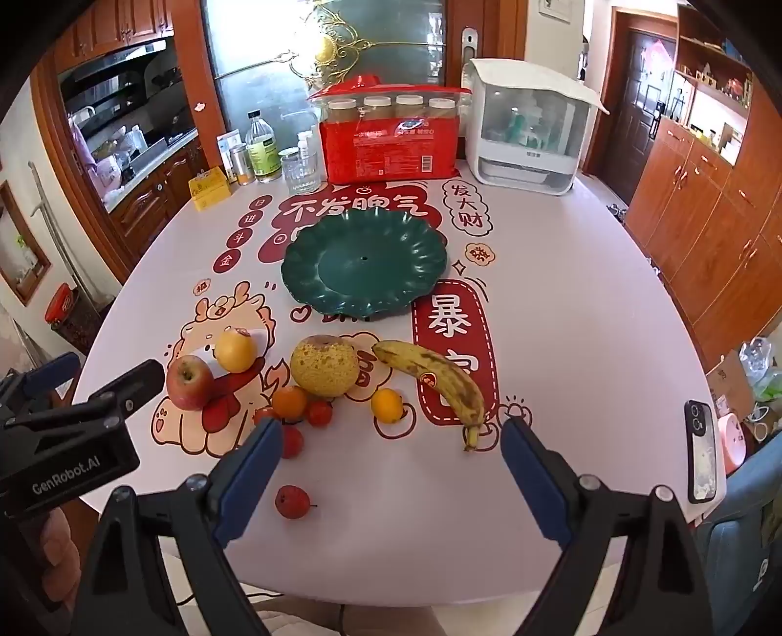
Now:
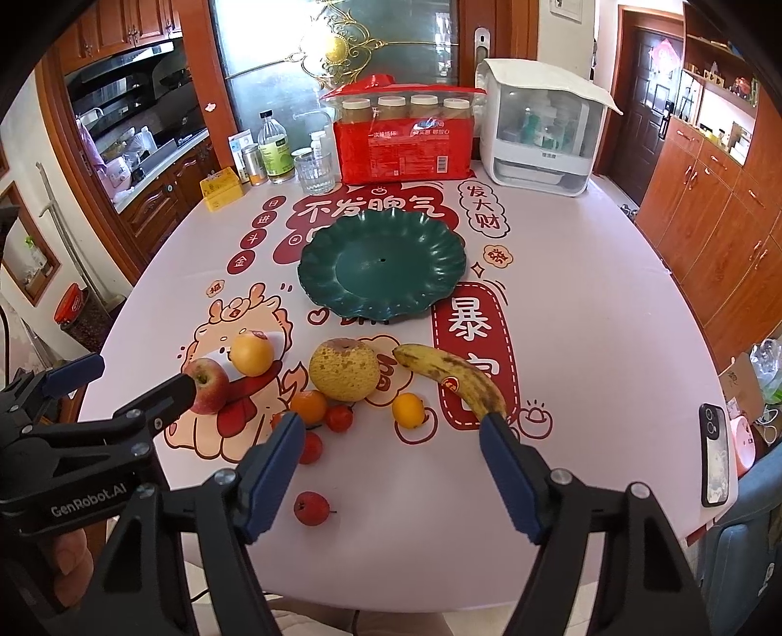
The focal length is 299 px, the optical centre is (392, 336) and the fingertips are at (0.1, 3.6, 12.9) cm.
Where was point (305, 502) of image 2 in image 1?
[286, 495]
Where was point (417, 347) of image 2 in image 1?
[396, 343]
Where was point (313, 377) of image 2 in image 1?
[294, 373]
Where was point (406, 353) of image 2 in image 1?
[386, 350]
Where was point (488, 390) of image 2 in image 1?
[465, 385]
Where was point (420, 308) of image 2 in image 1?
[401, 305]
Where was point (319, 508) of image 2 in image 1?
[300, 501]
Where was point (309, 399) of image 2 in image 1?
[290, 395]
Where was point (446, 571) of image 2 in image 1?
[429, 565]
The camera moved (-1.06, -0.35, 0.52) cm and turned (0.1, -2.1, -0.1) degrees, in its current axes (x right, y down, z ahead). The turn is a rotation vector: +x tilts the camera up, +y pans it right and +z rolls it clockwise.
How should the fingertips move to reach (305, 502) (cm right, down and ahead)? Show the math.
Match in image 1: (286, 495)
Lens distortion: too large to triangulate
Depth by eye ≈ 23.3 cm
Right of the camera ≈ -7.8 cm
Down from the camera ≈ 14.9 cm
Offset = (right, down, depth) - fingertips = (-7.8, 14.9, 23.3) - (0.1, 3.6, 12.9) = (-7.9, 11.3, 10.4) cm
Would the fingertips close on that exact spot? no
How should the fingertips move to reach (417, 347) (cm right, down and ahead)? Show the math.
Match in image 1: (396, 343)
Lens distortion: small
With the camera's turn undone = (396, 343) rotated by (-0.1, 2.1, 0.1) degrees = (407, 344)
Shift in x = 407 - 417 = -10 px
Pixels from centre = 407 - 392 = 15 px
Depth = (focal length · move right - pixels from centre · move ahead) / shift = (299 · (-1.06) - 15 · 0.52) / (-10) = (-316.94 - 7.8) / (-10) = -324.74 / (-10) = 32.5 cm
Right of the camera = (x - centre x) · depth / focal length = (417 - 392) · 32.5 / 299 = 2.7 cm
Down from the camera = (y - centre y) · depth / focal length = (347 - 336) · 32.5 / 299 = 1.2 cm
Offset = (right, down, depth) - fingertips = (2.7, 1.2, 32.5) - (0.1, 3.6, 12.9) = (2.6, -2.4, 19.6) cm
Would the fingertips close on that exact spot? no
